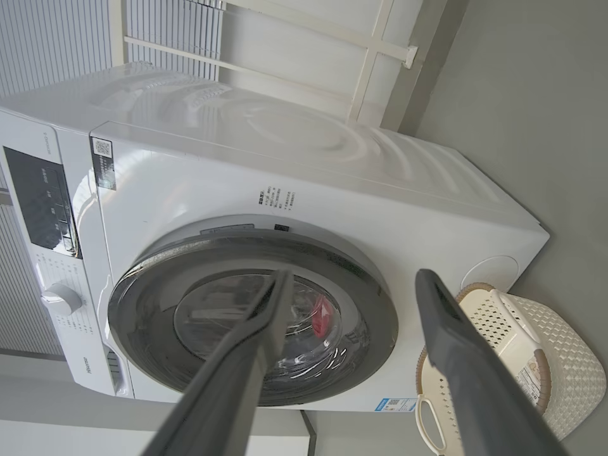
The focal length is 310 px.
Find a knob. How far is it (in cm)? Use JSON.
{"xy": [59, 299], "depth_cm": 49.2}
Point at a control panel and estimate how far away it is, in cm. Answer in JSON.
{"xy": [40, 196], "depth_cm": 40.8}
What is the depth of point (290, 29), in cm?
118.0
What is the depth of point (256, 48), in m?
1.214
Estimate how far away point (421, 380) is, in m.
0.638
